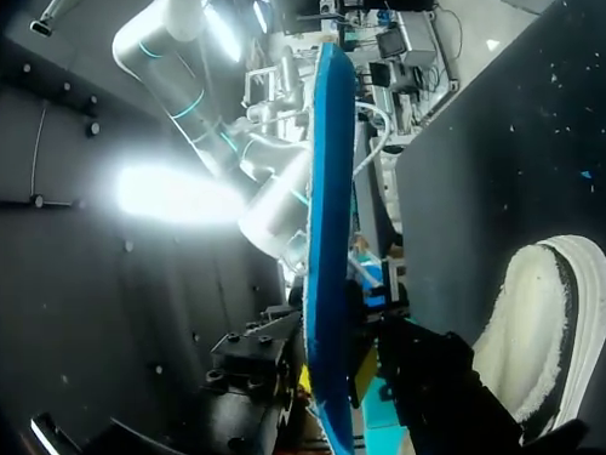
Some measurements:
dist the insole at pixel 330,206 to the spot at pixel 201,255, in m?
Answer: Around 4.32 metres.
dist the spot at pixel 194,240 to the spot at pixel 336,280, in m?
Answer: Around 4.14 metres.
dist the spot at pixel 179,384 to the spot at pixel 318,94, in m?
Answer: Around 3.83 metres.
